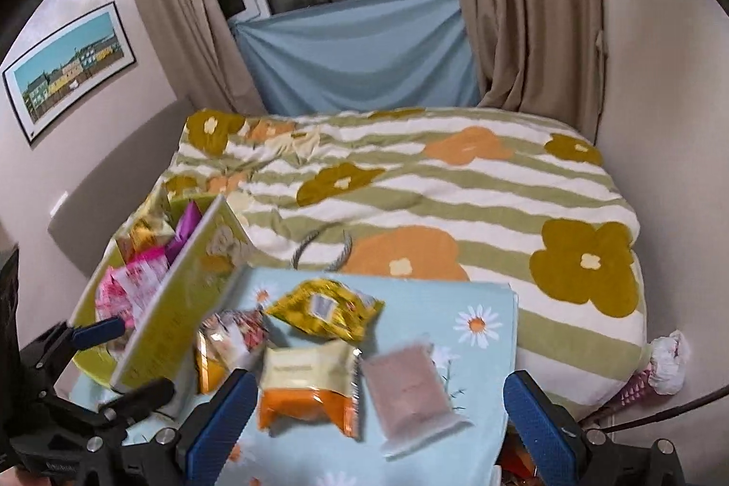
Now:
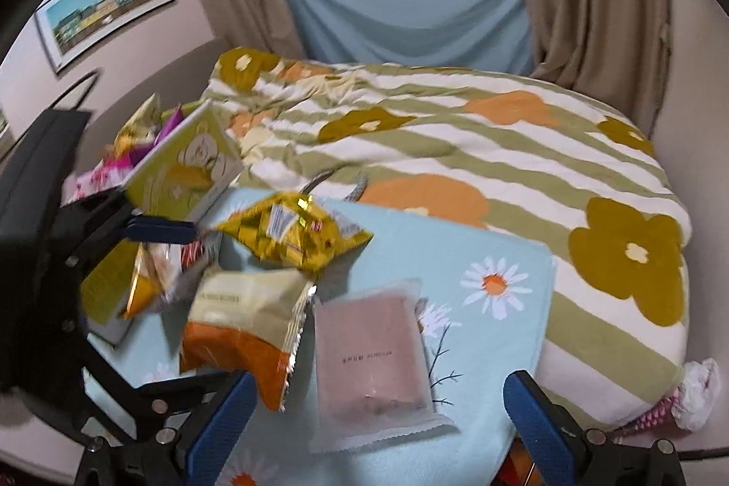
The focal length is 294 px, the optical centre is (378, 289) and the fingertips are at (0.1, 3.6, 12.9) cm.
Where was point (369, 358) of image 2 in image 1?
[407, 390]
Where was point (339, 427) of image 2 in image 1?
[397, 437]
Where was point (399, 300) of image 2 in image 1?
[419, 349]
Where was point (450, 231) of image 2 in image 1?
[438, 290]
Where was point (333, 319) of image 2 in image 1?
[376, 370]
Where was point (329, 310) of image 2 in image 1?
[371, 364]
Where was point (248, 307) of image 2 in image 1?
[319, 371]
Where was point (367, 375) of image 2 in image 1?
[409, 401]
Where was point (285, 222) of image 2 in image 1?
[327, 307]
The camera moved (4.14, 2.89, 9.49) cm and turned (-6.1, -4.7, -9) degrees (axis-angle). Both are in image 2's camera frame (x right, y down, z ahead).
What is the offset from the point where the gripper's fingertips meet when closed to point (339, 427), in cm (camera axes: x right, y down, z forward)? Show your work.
Same point in image 1: (397, 437)
Lens distortion: small
Without the rotation = (397, 437) rotated by (6.1, 4.7, 9) degrees = (400, 403)
Shift in x = 400 - 339 = 61 px
Pixels from centre = 400 - 378 = 22 px
Depth = (focal length * move right - pixels from centre * move ahead) / shift = (294 * 4.14 - 22 * 9.49) / 61 = (1217.16 - 208.78) / 61 = 1008.38 / 61 = 16.5 cm
Right of the camera ≈ -2.4 cm
Down from the camera ≈ 8.4 cm
From the fingertips = (right, down, depth) - fingertips = (-2.4, 8.4, 16.5) - (0.1, 3.6, 12.9) = (-2.5, 4.8, 3.6) cm
Is that point where the fingertips would close? no
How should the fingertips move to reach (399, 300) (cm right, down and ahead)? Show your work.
Same point in image 1: (419, 349)
Lens distortion: small
Without the rotation = (419, 349) rotated by (6.1, 4.7, 9) degrees = (435, 325)
Shift in x = 435 - 399 = 36 px
Pixels from centre = 435 - 378 = 57 px
Depth = (focal length * move right - pixels from centre * move ahead) / shift = (294 * 4.14 - 57 * 9.49) / 36 = (1217.16 - 540.93) / 36 = 676.23 / 36 = 18.8 cm
Right of the camera = (x - centre x) * depth / focal length = (399 - 378) * 18.8 / 294 = 1.3 cm
Down from the camera = (y - centre y) * depth / focal length = (300 - 289) * 18.8 / 294 = 0.7 cm
From the fingertips = (right, down, depth) - fingertips = (1.3, 0.7, 18.8) - (0.1, 3.6, 12.9) = (1.2, -2.9, 5.9) cm
Is that point where the fingertips would close? no
